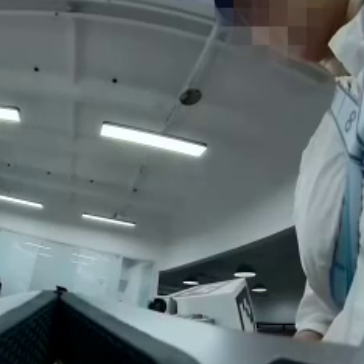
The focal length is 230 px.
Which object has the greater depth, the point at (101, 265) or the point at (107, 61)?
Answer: The point at (101, 265)
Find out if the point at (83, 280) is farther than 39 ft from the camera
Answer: No
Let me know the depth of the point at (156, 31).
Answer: ~7.5 ft
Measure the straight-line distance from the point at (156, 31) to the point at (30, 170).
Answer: ~13.8 ft
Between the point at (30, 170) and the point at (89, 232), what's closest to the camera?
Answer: The point at (30, 170)
